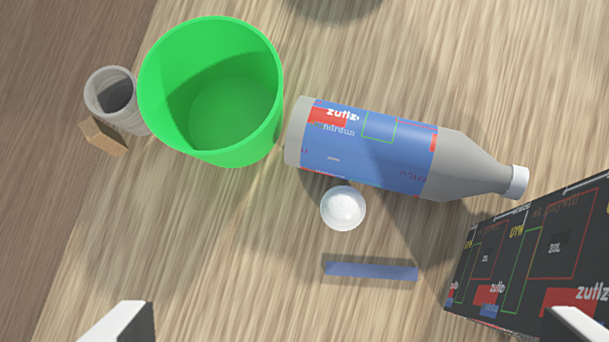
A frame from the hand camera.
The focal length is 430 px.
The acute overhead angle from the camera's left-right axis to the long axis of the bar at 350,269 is 4°.
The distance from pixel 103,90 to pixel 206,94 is 0.10 m.
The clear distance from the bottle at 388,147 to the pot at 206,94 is 0.01 m.
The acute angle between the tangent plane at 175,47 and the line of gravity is 8°.
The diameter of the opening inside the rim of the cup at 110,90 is 0.04 m.
